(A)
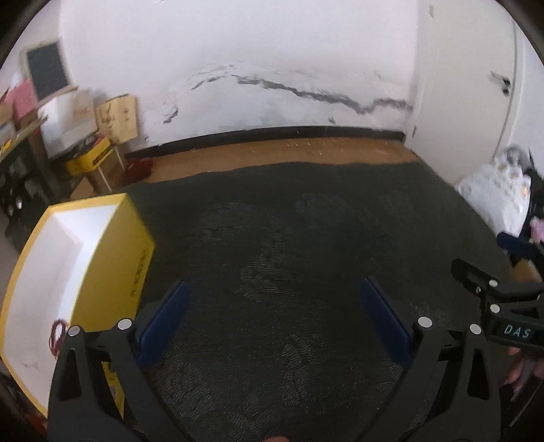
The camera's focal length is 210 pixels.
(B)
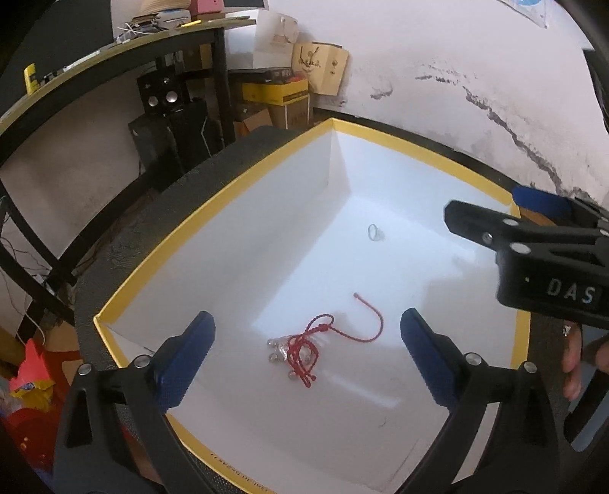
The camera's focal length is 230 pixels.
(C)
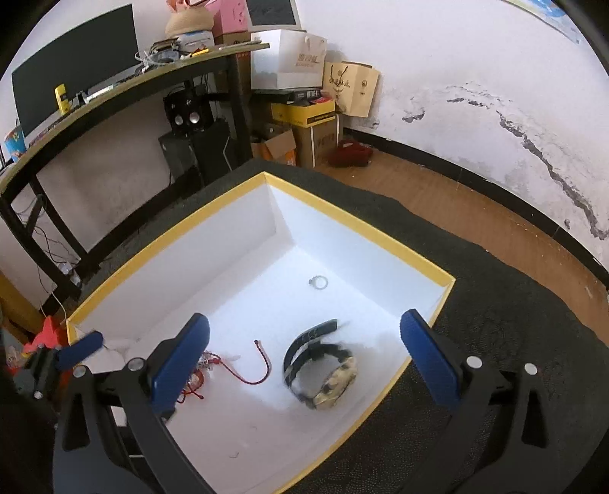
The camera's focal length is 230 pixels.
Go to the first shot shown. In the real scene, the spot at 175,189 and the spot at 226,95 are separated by 115.7 cm, point to point.
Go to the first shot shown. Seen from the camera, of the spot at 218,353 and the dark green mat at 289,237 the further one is the dark green mat at 289,237.
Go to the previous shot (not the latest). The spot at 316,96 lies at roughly 138.7 cm from the camera.
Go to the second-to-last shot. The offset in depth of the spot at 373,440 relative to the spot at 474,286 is -8.9 cm.
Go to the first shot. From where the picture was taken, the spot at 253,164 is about 127.3 cm away.
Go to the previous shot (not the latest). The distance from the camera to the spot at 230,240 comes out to 19.4 cm.
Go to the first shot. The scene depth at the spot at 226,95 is 122.6 cm.
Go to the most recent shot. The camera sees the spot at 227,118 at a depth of 102.1 cm.
